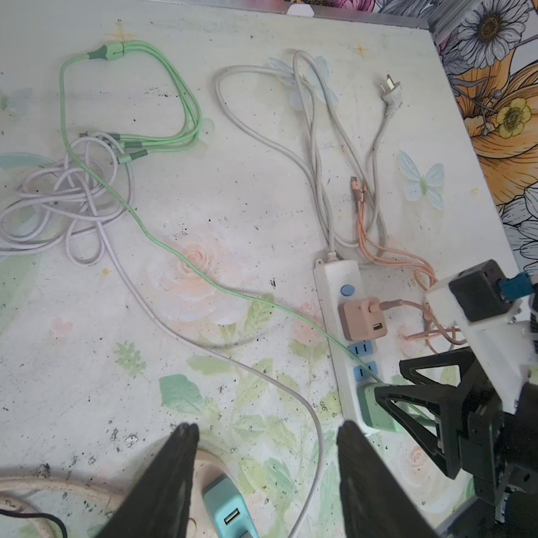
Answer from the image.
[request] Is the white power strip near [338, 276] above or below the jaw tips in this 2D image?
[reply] above
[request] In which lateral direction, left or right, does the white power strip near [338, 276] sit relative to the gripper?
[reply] right
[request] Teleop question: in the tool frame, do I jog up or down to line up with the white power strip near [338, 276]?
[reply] down
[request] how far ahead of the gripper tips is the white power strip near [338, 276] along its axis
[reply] about 269 mm
